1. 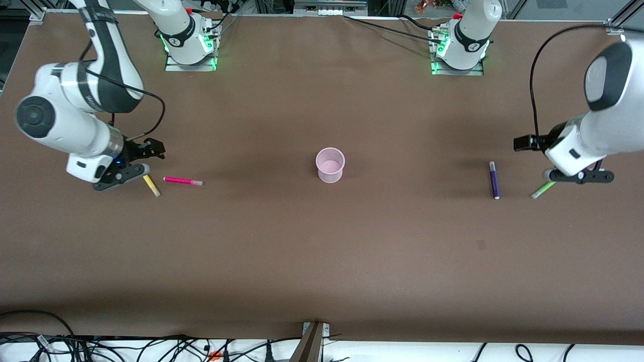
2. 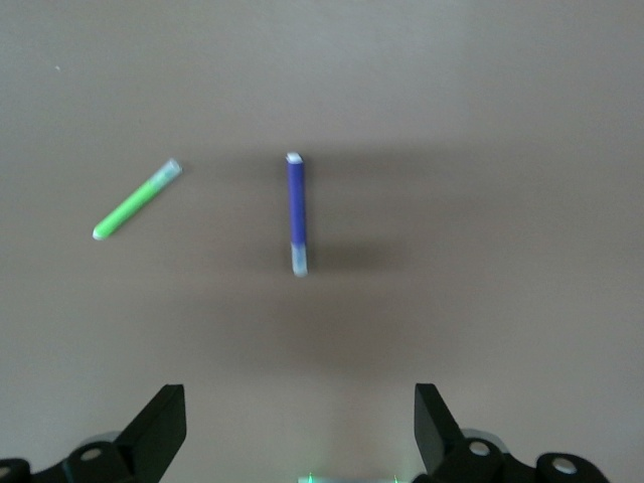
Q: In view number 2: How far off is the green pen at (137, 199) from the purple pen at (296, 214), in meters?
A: Approximately 0.172 metres.
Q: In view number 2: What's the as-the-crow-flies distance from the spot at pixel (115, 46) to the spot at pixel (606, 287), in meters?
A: roughly 0.558 metres
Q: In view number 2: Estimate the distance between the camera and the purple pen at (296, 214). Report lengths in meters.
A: It's 0.405 metres away.
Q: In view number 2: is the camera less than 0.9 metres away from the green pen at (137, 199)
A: yes
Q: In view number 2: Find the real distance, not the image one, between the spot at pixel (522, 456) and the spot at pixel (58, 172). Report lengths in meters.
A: It's about 0.669 metres.
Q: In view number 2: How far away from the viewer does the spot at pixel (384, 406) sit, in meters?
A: 0.506 metres, roughly.
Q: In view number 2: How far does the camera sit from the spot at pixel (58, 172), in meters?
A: The spot at pixel (58, 172) sits about 0.413 metres away.
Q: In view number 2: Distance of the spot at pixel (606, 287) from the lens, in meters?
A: The camera is 0.421 metres from the spot at pixel (606, 287).
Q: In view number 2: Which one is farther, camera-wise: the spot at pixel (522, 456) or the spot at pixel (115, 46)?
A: It would be the spot at pixel (522, 456).
